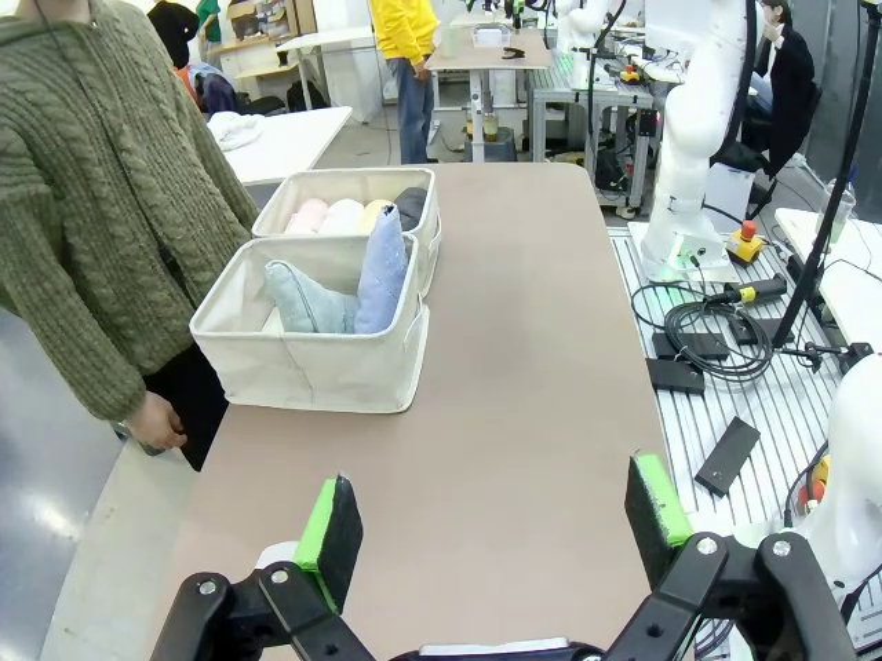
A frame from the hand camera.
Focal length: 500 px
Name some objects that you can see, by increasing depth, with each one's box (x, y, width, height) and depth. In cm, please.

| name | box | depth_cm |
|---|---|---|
| white fabric storage bin | [190, 237, 239, 176] | 59.5 |
| light blue folded cloth | [354, 205, 54, 130] | 64.5 |
| white cloth | [262, 307, 22, 29] | 78.4 |
| dark gray rolled cloth | [394, 187, 33, 44] | 84.4 |
| white cloth | [318, 198, 47, 37] | 88.2 |
| pink rolled cloth | [285, 198, 43, 36] | 88.7 |
| white fabric storage bin | [252, 168, 189, 127] | 90.0 |
| white cloth | [208, 112, 55, 39] | 149.2 |
| black backpack | [287, 81, 42, 31] | 375.2 |

